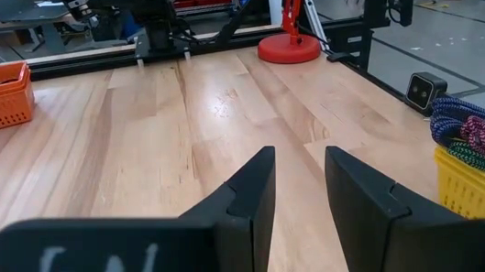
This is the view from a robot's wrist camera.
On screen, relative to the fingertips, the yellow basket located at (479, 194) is lower.
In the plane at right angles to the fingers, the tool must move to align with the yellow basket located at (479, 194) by 16 cm to the right and 9 cm down.
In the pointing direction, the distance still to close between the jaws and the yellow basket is 11 cm.
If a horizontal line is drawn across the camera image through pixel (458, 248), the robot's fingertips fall above it.
